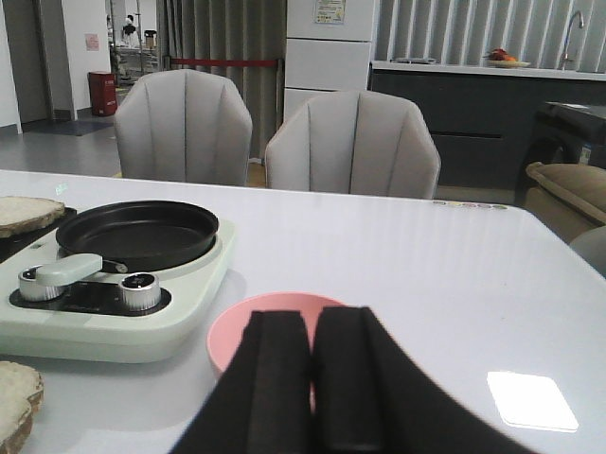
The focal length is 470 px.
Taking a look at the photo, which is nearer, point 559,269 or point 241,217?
point 559,269

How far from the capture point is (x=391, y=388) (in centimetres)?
7.7

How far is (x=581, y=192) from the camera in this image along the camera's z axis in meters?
1.329

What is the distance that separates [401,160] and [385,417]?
122.8cm

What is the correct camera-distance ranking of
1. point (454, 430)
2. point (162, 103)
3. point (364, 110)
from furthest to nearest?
point (162, 103), point (364, 110), point (454, 430)

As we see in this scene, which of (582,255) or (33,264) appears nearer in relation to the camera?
(33,264)

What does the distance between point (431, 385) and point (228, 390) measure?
0.034 m

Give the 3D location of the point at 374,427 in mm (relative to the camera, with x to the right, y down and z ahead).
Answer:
(12, 34, 75)

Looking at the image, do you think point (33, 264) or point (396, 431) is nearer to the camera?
point (396, 431)

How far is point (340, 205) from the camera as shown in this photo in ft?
2.770

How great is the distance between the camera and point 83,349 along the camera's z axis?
36.6 centimetres

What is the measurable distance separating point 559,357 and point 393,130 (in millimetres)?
920

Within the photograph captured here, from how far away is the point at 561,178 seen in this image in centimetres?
144.6

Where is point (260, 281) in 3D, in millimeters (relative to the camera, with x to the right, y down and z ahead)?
(-48, 79, 560)

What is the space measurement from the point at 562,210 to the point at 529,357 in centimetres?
110.9

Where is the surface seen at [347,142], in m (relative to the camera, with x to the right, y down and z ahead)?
(0.133, -0.212, 1.339)

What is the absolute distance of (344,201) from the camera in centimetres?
86.9

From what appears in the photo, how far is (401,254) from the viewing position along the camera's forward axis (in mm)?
655

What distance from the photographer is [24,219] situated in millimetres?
516

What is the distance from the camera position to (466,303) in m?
0.535

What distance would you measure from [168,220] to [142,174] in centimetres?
122.1

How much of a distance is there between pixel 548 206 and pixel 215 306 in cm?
130.2

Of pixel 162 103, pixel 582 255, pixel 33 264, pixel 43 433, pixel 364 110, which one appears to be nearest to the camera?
pixel 43 433
